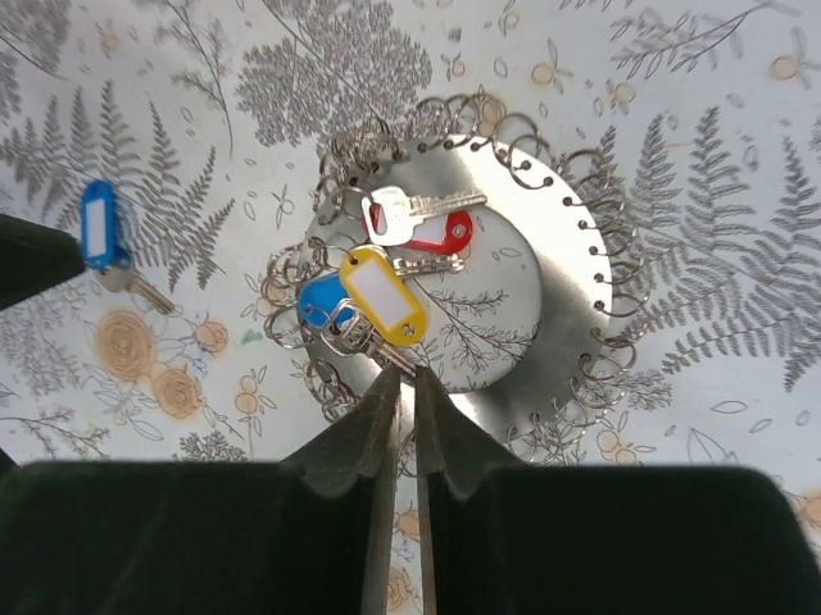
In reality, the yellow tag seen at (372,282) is 2 cm wide.
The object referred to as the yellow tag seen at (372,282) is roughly 5 cm long.
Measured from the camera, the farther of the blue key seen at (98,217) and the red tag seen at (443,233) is the blue key.
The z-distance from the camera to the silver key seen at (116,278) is 27 cm.
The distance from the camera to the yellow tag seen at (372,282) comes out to 23 cm.
